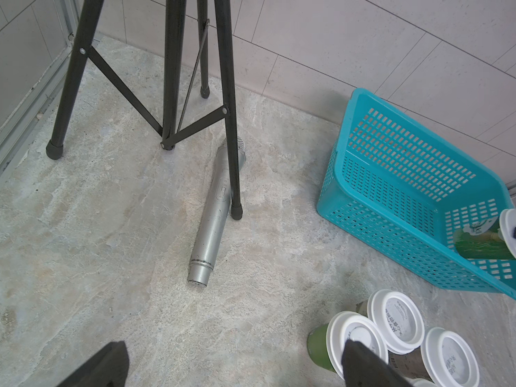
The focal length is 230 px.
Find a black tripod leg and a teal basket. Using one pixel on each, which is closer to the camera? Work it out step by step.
Black tripod leg: pixel (73, 65), depth ≈ 23.4 cm
Teal basket: pixel (405, 189), depth ≈ 51.0 cm
Compare the depths: 23.4 < 51.0
Closer: black tripod leg
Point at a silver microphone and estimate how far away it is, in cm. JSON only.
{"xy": [218, 199], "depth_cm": 33.0}
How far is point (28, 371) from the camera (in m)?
0.225
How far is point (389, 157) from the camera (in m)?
0.483
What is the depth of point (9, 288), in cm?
24.7
